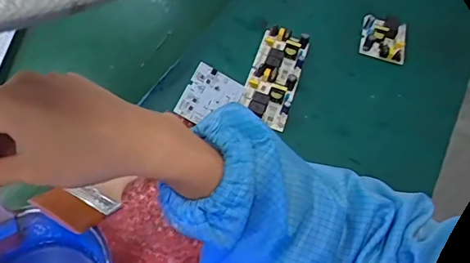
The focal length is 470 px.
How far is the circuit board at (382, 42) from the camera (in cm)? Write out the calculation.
Opposite edges: (391, 16), (385, 61)
Real size ≈ 6.4 cm
Size in the image = √((391 - 385)² + (61 - 16)²) = 45 px
Depth = focal length × real size / size in the image = 470 × 6.4 / 45 = 66.8 cm
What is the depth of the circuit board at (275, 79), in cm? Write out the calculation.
Opposite edges: (288, 29), (261, 118)
Real size ≈ 12.0 cm
Size in the image = √((288 - 261)² + (118 - 29)²) = 93 px
Depth = focal length × real size / size in the image = 470 × 12.0 / 93 = 60.6 cm
